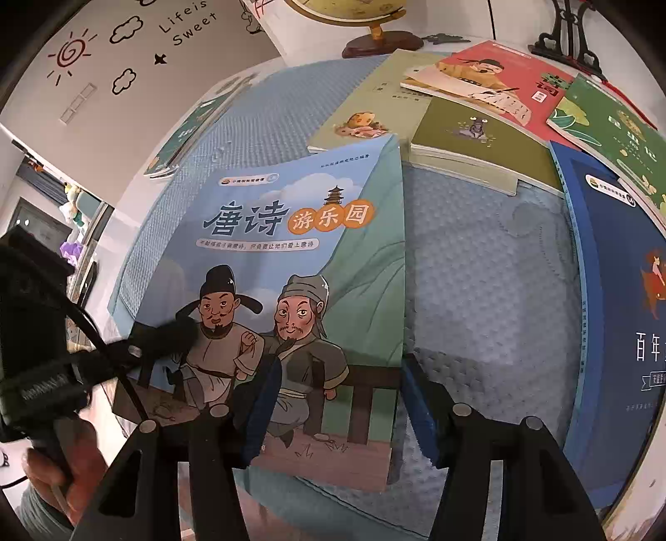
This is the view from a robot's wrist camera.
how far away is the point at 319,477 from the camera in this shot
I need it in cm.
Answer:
10.5 cm
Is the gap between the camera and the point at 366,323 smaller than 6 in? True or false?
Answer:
true
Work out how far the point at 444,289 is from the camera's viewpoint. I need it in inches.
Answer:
4.6 in
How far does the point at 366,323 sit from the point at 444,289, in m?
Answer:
0.042 m
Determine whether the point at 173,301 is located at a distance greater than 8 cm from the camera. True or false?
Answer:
true
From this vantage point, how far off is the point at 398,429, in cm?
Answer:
10.4 cm
